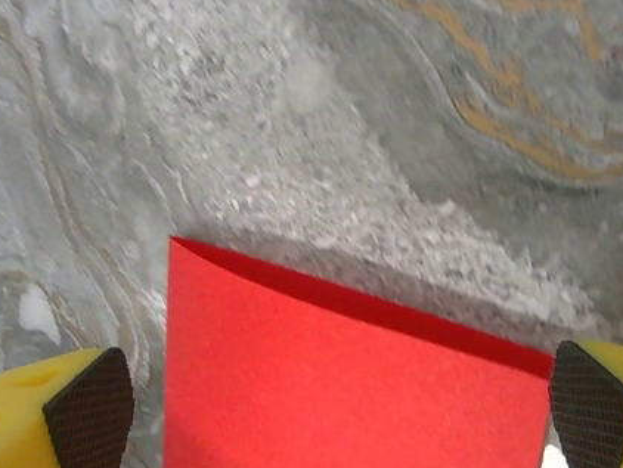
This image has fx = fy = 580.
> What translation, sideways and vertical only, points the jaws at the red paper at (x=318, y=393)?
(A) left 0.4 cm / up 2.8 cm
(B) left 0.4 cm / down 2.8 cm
B
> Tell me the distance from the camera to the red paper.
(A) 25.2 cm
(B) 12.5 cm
B
